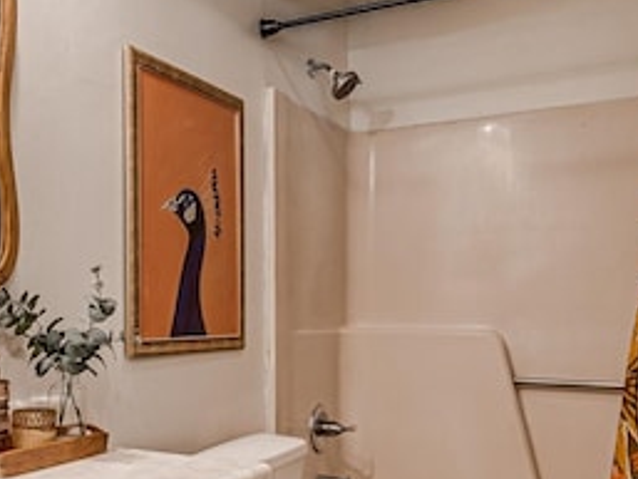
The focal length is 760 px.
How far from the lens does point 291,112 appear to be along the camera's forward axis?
275 centimetres

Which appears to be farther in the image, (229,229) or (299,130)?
(299,130)

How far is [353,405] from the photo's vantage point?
2.92m

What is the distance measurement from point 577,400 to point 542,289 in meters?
0.41

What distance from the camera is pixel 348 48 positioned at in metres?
3.24

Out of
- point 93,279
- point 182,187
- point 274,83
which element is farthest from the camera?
point 274,83

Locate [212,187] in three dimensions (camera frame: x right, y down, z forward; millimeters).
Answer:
(-328, -148, 2283)

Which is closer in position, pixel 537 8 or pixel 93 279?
pixel 93 279

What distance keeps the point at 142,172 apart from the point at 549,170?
60.9 inches

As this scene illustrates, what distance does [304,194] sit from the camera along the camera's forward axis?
9.25 ft

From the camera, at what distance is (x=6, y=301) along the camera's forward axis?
153cm

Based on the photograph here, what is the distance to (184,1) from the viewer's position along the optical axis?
2.24m

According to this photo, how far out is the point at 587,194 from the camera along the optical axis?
9.18 ft

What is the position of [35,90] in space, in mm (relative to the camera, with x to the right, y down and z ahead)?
(-638, -328, 1687)

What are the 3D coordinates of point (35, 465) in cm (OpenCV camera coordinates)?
(-55, 44, 137)

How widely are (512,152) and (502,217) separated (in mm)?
235

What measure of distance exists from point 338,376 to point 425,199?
763mm

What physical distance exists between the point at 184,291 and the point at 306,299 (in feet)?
2.43

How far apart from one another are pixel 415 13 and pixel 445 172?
2.10 ft

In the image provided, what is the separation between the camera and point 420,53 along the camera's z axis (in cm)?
312

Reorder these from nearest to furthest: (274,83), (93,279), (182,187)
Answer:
(93,279) → (182,187) → (274,83)

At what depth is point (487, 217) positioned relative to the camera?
2.94m

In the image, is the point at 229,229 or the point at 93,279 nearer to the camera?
the point at 93,279
